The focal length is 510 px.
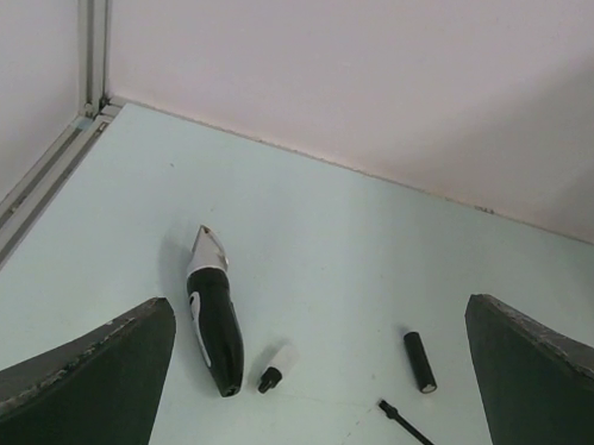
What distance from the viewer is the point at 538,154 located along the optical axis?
750mm

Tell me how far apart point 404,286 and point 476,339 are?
492 millimetres

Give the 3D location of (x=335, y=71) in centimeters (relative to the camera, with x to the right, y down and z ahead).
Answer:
(5.3, -20.5, 70.7)

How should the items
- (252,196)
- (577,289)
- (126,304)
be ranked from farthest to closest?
1. (577,289)
2. (252,196)
3. (126,304)

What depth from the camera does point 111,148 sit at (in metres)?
0.661

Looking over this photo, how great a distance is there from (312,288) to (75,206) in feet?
0.899

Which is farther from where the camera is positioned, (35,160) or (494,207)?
(494,207)

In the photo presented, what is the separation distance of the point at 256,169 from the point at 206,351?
32.1 centimetres

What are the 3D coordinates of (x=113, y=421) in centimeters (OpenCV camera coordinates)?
(-3.9, 4.2, 10.8)

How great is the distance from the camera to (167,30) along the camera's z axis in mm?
699

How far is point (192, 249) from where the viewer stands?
536mm

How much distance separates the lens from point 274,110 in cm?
75.2

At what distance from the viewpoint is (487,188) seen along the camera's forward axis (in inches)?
31.33

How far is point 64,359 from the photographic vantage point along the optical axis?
9.8 cm

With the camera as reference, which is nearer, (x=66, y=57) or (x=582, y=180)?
(x=66, y=57)

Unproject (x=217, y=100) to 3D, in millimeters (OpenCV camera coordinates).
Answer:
(-114, -175, 753)

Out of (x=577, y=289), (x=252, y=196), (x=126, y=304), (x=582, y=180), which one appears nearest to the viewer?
(x=126, y=304)

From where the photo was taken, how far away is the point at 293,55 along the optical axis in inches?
27.55

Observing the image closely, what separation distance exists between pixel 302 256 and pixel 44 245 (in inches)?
10.79

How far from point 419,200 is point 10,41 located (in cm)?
55.1

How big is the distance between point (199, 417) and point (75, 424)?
1.193ft

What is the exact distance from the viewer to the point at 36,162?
0.657 meters

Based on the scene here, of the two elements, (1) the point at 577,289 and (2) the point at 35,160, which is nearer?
(2) the point at 35,160
